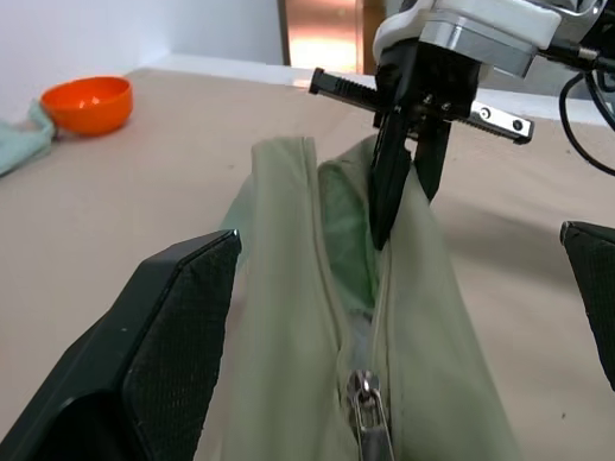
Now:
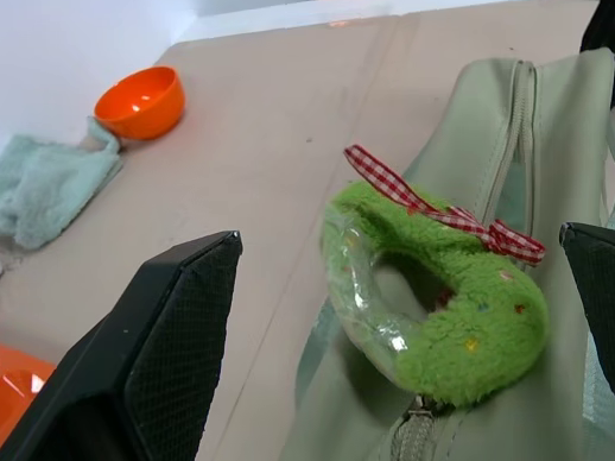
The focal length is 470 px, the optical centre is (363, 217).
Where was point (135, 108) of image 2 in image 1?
[81, 105]
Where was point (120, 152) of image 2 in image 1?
[53, 139]
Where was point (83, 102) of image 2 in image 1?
[34, 90]
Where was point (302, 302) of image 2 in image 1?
hidden
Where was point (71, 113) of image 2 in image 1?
[18, 96]
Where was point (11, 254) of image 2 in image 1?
out of view
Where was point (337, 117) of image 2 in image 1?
hidden
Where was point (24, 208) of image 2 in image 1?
out of view
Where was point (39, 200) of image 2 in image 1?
out of view
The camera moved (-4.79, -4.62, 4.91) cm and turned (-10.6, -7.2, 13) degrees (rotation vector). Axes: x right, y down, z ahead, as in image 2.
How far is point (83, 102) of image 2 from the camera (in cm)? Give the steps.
Same point in image 1: (34, 90)
Lens distortion: too large to triangulate
Depth ≈ 61.4 cm
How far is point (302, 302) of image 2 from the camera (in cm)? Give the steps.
Same point in image 1: hidden, so can't triangulate
Depth ≈ 33.9 cm
